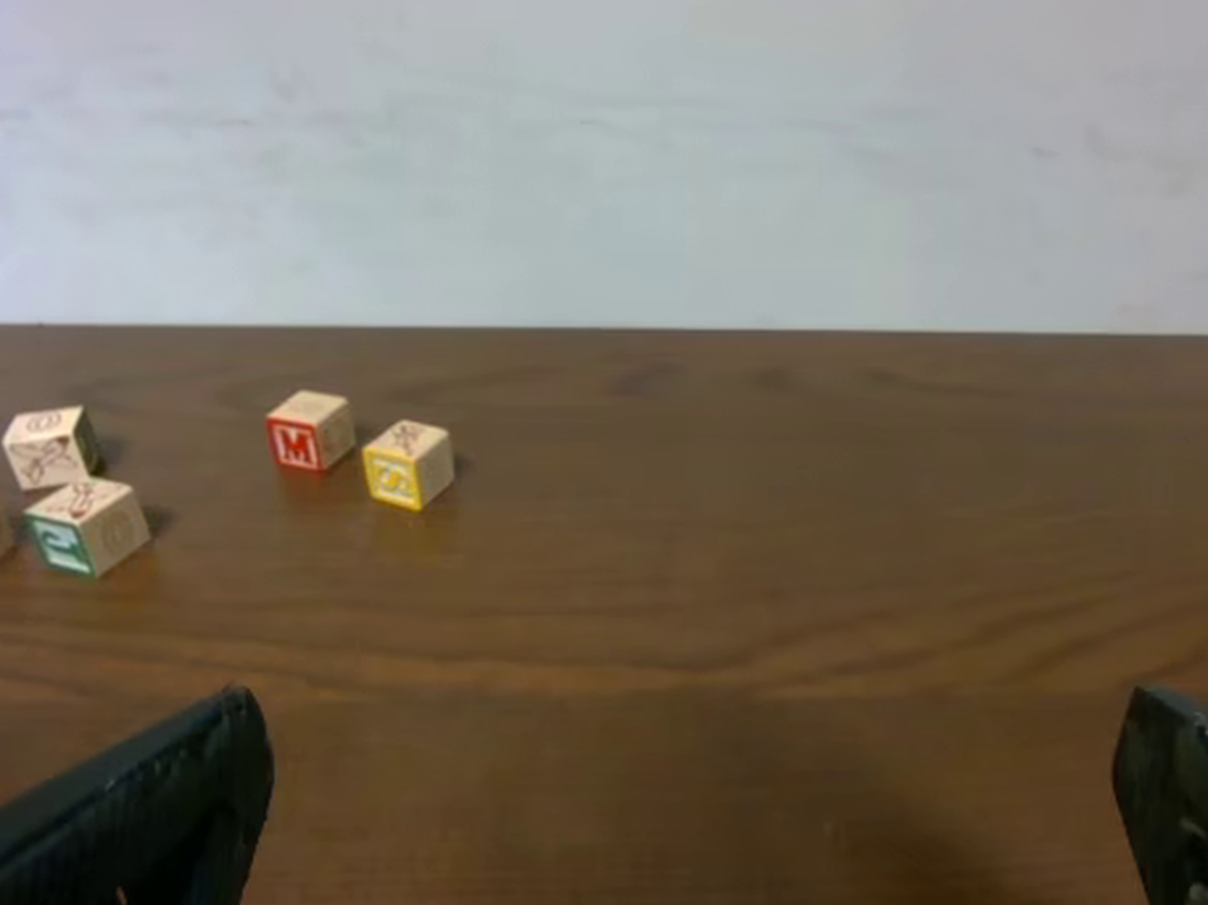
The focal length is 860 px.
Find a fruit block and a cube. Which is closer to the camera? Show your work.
Fruit block: at (312, 436), depth ≈ 42.5 cm
Cube: at (85, 521), depth ≈ 35.6 cm
Comparison: 35.6 < 42.5
Closer: cube
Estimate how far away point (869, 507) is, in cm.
42.7
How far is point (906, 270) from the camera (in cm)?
59.5
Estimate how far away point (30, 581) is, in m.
0.36
